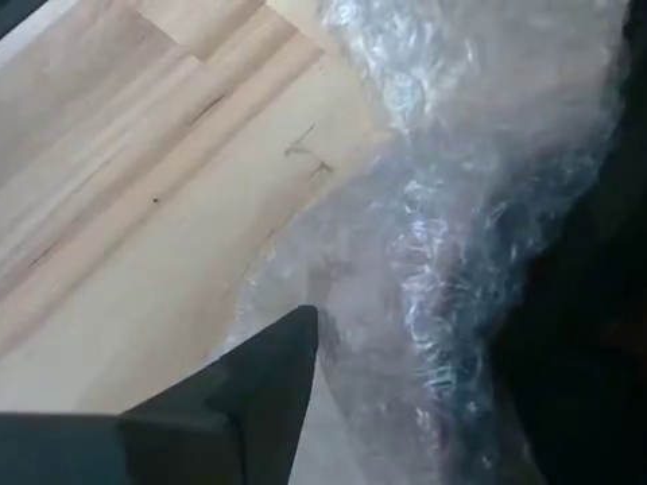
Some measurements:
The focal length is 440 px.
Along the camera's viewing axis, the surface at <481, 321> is 10.0 cm out.
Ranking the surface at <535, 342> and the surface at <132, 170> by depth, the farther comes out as the surface at <132, 170>.
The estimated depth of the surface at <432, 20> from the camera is 12.4 cm.
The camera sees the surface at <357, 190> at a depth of 11.9 cm.
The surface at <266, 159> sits 12.5 cm from the camera.
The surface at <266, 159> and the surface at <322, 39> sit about 4.0 cm from each other.
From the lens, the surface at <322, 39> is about 13.0 cm away.
